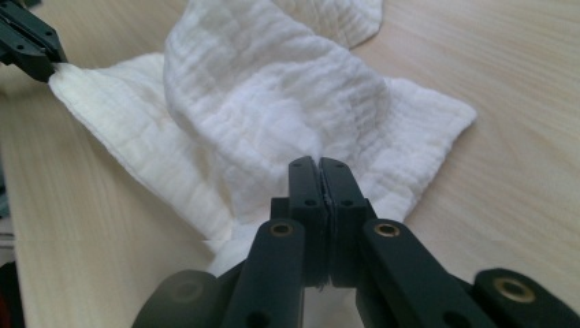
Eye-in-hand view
Tell me the distance between the surface at (x=505, y=160) and the cloth seen at (x=274, y=88).
12.0 centimeters

How far away from the viewer does the cloth seen at (x=274, y=88) sit?
13.9 centimeters

How far does the camera sit from the surface at (x=344, y=84)?
13.5 centimeters

Which sits in front relative to the camera, the surface at (x=536, y=265) or the surface at (x=100, y=224)?
the surface at (x=536, y=265)

Which of the surface at (x=505, y=160) and the surface at (x=15, y=168) is at the front, depth-wise?
the surface at (x=505, y=160)

What is the true 3D distance from the surface at (x=536, y=265) to the surface at (x=290, y=40)?
14.3 centimeters

How far is it from the surface at (x=344, y=84) over to the surface at (x=379, y=202)?
5.6 centimeters

The surface at (x=15, y=168) to the surface at (x=100, y=224), how far?
10.5 centimeters

